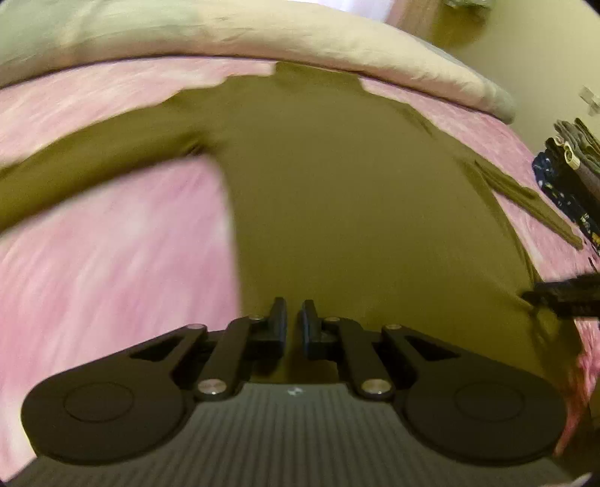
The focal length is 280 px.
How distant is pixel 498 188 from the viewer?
0.369 meters

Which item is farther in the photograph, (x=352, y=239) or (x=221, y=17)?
(x=221, y=17)

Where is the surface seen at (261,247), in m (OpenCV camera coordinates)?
(-0.023, 0.005, 0.192)

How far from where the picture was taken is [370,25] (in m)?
0.614

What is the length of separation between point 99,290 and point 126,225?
0.055 m

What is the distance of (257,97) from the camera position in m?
0.338

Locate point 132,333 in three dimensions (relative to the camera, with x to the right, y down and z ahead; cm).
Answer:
(-9.2, 5.4, 13.4)

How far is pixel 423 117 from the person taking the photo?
455 mm

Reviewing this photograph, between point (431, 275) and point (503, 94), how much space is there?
108.7 centimetres

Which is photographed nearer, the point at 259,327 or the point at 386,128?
the point at 259,327

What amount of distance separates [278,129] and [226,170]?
0.310 feet

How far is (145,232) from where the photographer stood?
0.179 metres

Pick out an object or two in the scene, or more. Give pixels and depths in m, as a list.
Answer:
- pink bed cover (112,262): 0.157 m
- cream duvet (262,33): 0.438 m
- olive long-sleeved shirt (337,187): 0.251 m

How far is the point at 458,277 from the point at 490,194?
0.200 metres

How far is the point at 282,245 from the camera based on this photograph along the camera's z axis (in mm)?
197

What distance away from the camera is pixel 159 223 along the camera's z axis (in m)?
0.186

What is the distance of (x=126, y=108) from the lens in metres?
0.276

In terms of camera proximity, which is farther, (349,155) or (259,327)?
(349,155)
